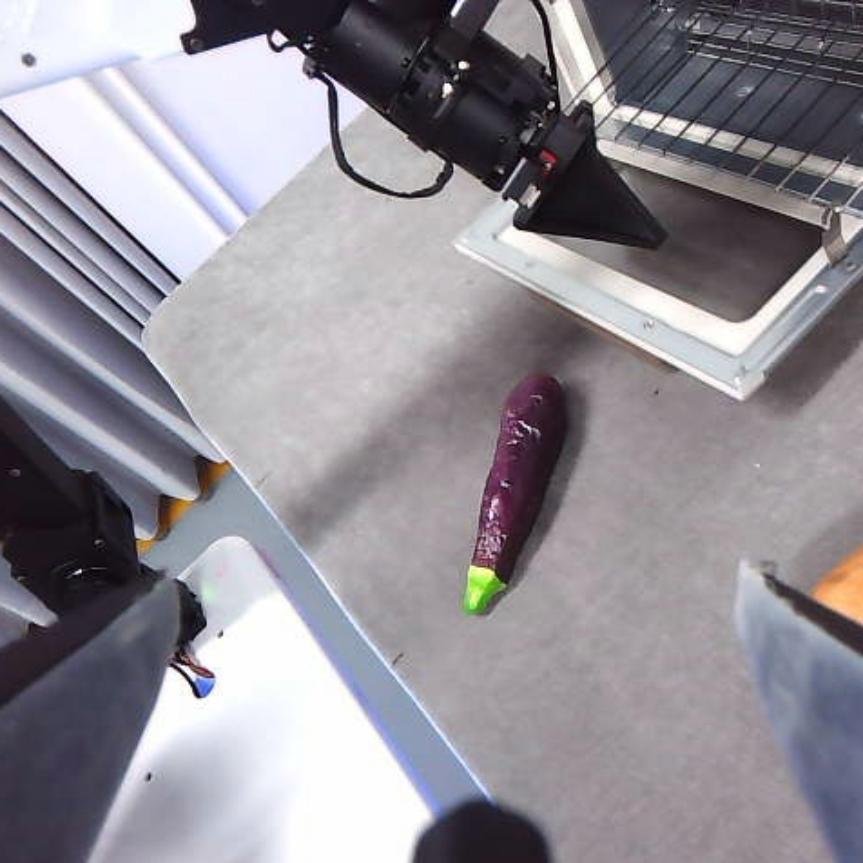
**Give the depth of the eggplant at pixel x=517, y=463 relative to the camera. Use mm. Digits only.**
534

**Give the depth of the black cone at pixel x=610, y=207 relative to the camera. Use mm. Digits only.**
468

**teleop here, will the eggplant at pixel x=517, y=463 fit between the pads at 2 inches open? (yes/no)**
yes

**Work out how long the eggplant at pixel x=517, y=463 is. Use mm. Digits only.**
162

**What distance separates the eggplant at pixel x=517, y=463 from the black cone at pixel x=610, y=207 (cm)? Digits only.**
17.0

